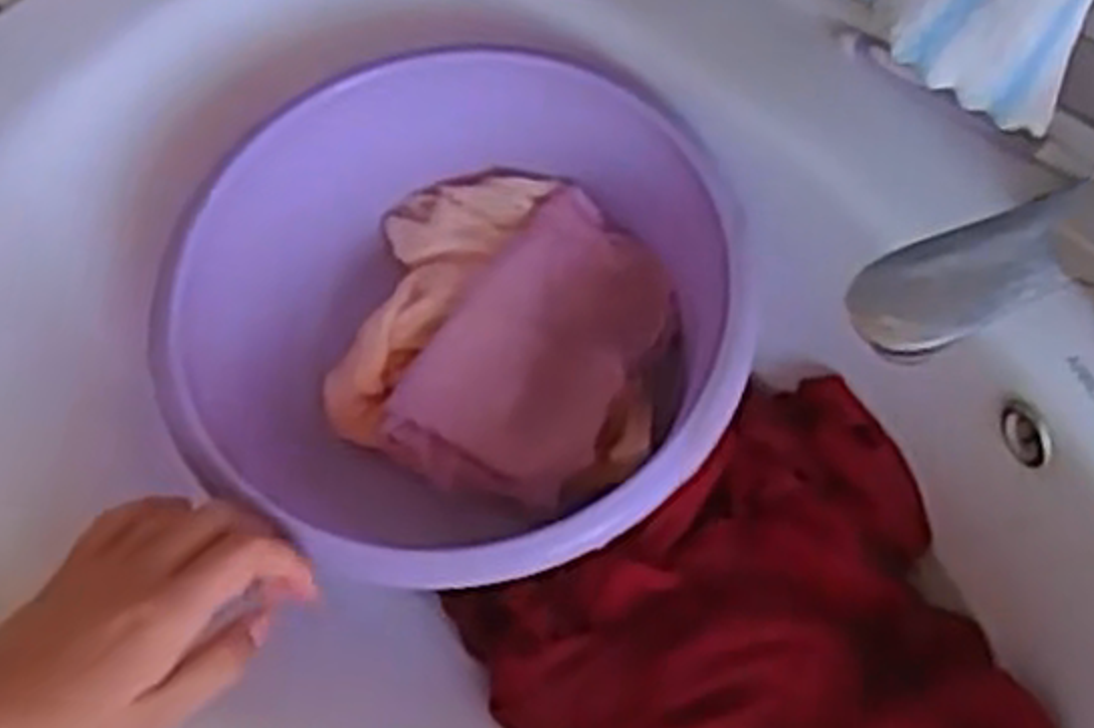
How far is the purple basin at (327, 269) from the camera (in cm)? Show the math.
Endpoints: (151, 318), (756, 322)
Real size ≈ 27.8 cm
Size in the image = √((756 − 151)² + (322 − 318)²) = 605 px
Focal length ≈ 1480 px
Distance = focal length × real size ÷ size in the image = 1480 × 27.8 ÷ 605 = 68.0 cm
